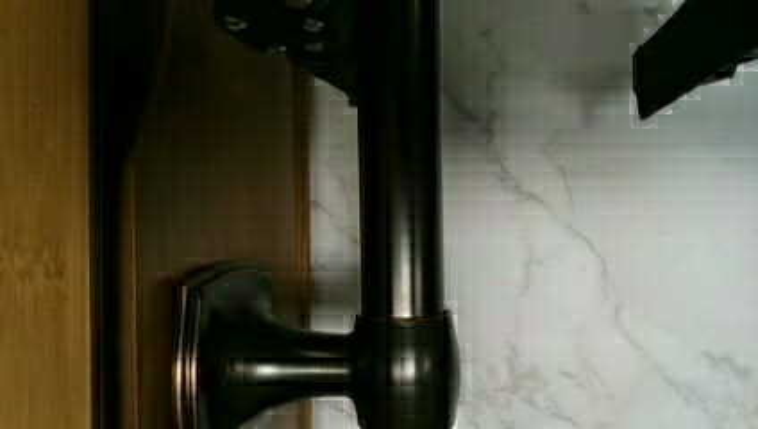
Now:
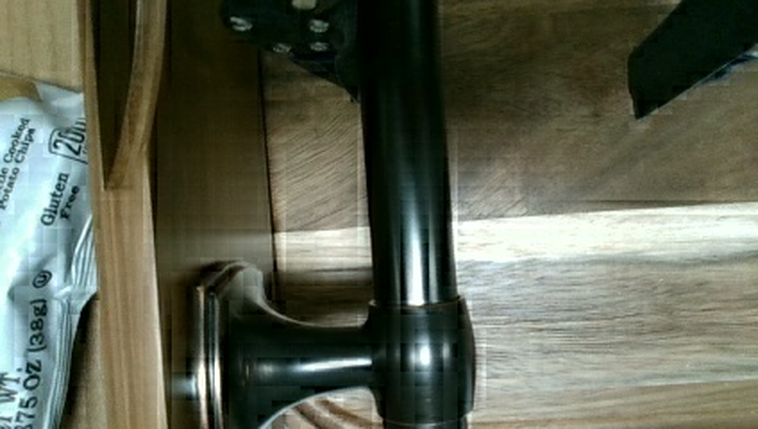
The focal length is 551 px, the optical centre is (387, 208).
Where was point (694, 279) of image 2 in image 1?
out of view
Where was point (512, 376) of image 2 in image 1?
out of view
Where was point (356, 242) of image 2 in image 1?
out of view
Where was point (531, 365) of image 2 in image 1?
out of view
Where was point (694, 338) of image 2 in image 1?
out of view
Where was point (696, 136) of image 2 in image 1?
out of view
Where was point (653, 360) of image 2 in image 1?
out of view
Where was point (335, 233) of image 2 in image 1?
out of view
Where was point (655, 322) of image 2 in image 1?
out of view
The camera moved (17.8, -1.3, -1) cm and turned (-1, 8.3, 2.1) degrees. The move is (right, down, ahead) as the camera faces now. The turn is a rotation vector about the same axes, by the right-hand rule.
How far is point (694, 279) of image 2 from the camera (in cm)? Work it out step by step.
Same point in image 1: out of view, so can't triangulate
Depth by eye ≈ 19.9 cm
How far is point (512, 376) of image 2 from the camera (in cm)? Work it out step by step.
Same point in image 1: out of view, so can't triangulate
Depth by eye ≈ 20.1 cm
